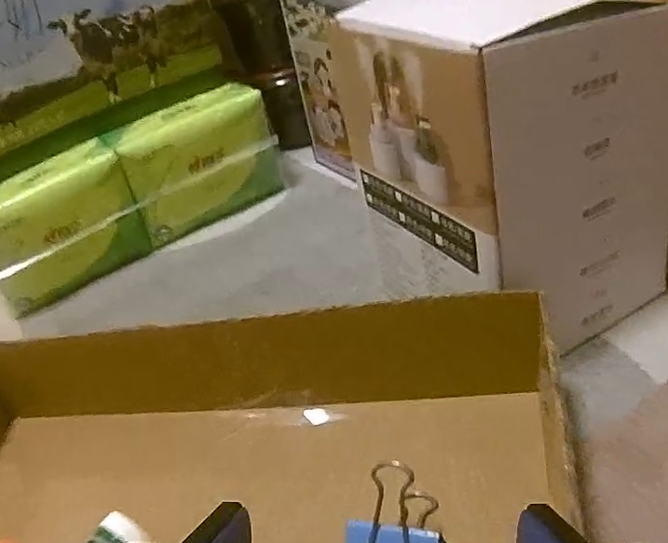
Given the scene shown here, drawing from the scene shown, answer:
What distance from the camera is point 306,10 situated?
0.533m

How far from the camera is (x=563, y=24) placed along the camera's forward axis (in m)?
0.279

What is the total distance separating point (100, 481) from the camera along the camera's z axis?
349 millimetres

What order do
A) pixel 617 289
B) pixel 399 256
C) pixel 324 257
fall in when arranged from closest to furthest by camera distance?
pixel 617 289, pixel 399 256, pixel 324 257

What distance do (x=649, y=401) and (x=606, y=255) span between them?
79 mm

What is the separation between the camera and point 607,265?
349 millimetres

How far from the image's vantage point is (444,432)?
32.9cm

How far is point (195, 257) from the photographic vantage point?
537mm

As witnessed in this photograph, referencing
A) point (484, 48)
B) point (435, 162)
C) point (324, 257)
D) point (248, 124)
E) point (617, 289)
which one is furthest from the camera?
point (248, 124)

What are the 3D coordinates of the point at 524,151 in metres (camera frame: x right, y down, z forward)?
(0.081, -0.053, 0.290)

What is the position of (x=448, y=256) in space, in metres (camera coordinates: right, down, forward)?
(0.057, -0.008, 0.345)

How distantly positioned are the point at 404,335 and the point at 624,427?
0.381 feet

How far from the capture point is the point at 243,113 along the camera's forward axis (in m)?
0.559

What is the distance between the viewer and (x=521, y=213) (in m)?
0.304

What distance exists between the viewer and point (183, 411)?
1.242 feet

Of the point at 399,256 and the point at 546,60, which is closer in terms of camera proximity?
the point at 546,60

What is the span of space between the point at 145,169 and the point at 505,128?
333 mm

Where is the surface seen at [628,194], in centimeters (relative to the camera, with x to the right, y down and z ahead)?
(15.0, -4.2, 33.5)

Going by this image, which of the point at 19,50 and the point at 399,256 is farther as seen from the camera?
the point at 19,50

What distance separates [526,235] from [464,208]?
0.102 feet

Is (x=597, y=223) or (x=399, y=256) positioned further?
(x=399, y=256)

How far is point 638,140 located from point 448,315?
133 mm

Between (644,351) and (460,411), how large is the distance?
0.108 meters
